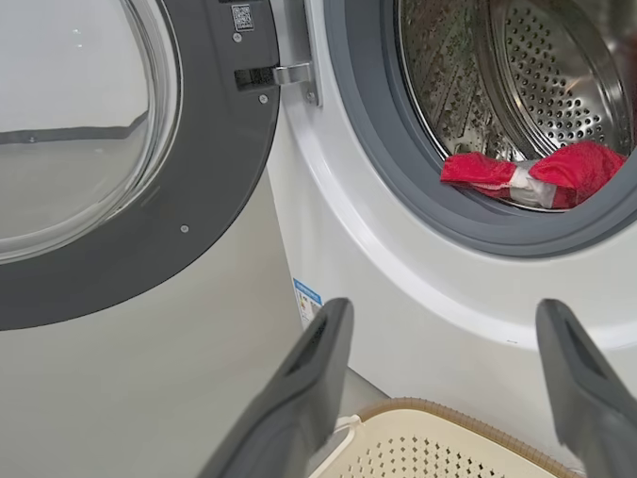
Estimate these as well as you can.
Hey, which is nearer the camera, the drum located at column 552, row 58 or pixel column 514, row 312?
pixel column 514, row 312

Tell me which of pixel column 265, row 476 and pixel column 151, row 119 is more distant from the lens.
pixel column 151, row 119

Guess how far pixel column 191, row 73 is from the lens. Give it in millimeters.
458 millimetres

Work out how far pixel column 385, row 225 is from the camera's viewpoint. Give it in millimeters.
509 millimetres

